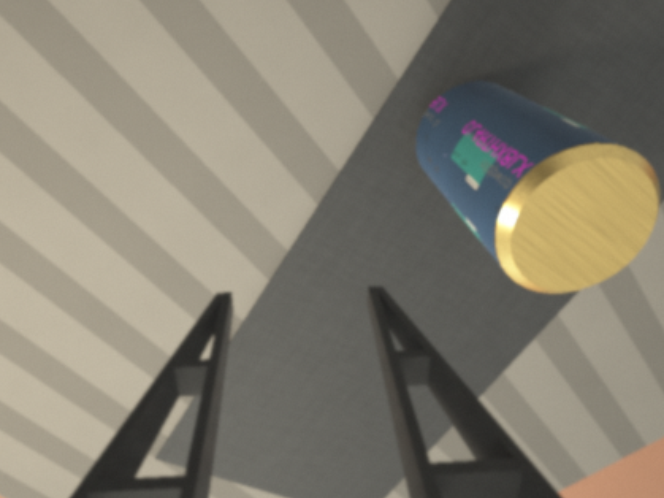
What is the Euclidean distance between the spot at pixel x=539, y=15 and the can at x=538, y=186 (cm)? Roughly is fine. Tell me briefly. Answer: Straight line: 14 cm.
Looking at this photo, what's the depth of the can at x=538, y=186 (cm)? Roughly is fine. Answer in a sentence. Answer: Its depth is about 18 cm.
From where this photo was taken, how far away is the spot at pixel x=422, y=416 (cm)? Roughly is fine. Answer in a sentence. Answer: Its depth is about 42 cm.
